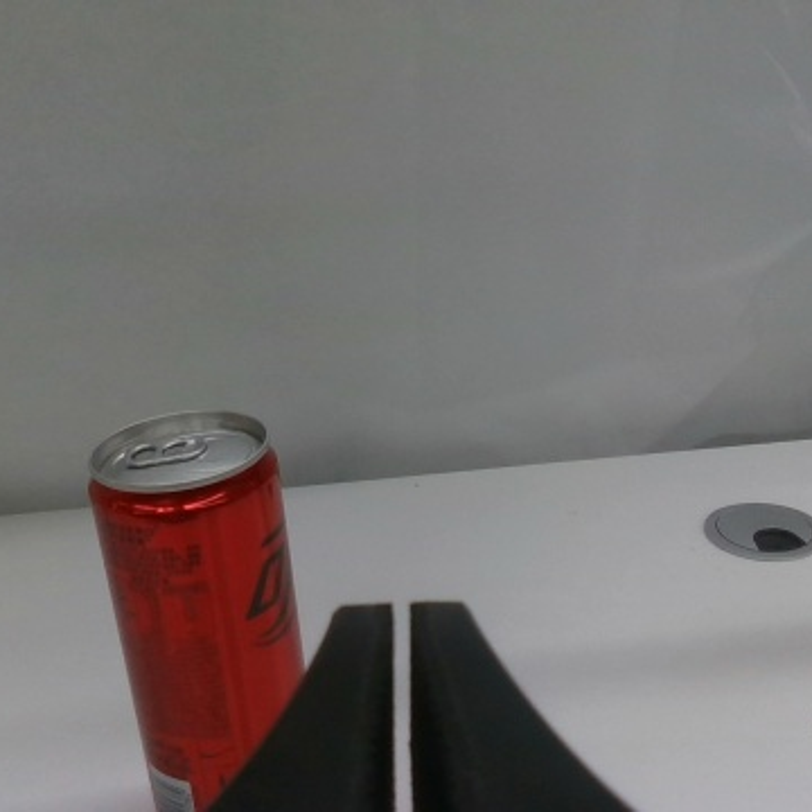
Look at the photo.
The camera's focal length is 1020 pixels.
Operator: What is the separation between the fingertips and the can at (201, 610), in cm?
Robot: Approx. 18.3 centimeters.
